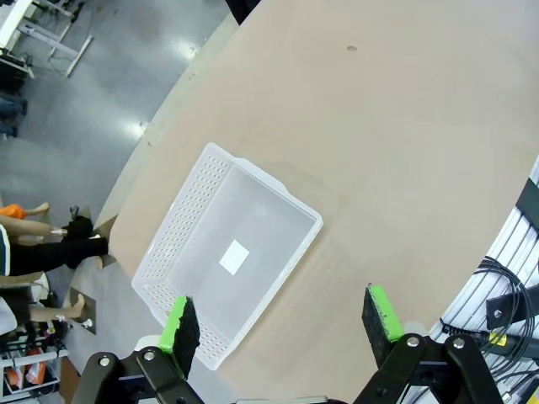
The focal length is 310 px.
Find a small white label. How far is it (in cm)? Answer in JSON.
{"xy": [233, 257], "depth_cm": 49.8}
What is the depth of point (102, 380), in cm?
7.4
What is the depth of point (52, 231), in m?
1.644
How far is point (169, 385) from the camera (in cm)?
7.7
